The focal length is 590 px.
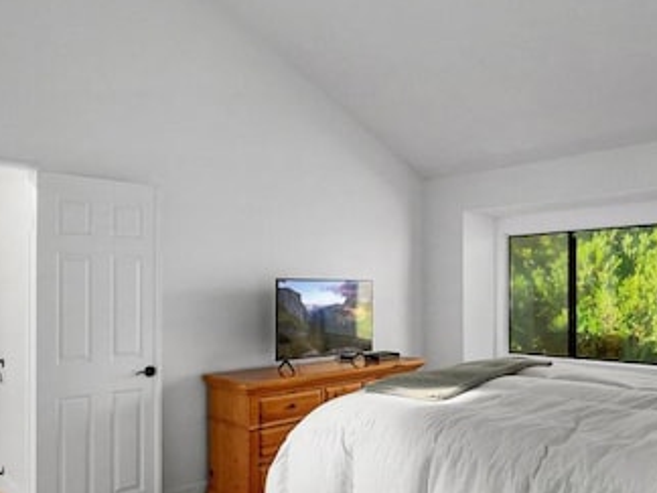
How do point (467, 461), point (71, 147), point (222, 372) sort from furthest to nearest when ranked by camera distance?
point (222, 372) > point (71, 147) > point (467, 461)

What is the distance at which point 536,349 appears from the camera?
5.05 metres

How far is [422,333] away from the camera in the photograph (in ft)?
17.2

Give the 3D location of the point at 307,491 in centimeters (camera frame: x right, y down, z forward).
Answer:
(-9, 101, 234)

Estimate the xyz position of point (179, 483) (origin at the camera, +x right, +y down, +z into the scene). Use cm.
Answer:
(-92, 147, 347)

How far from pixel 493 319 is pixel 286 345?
2304 mm

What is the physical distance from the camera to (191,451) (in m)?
3.55

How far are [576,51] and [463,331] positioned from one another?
2.37 metres

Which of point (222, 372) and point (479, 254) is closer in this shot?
point (222, 372)

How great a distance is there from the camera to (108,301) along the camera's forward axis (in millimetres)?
3148

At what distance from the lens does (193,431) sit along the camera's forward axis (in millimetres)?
3573

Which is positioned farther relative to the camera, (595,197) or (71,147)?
(595,197)

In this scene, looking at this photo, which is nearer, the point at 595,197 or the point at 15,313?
the point at 15,313

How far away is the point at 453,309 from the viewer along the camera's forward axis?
506 cm

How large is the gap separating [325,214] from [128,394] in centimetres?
199

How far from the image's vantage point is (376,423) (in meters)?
2.24

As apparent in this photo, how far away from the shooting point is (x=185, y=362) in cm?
356

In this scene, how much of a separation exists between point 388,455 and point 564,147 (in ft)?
9.92

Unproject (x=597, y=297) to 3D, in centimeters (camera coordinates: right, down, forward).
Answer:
(206, 41, 473)

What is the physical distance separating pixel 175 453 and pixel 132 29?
2557 millimetres

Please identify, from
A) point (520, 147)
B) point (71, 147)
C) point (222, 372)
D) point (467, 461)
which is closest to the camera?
point (467, 461)

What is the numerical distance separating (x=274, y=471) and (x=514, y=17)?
2.68 metres

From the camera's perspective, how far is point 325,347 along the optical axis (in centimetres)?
392
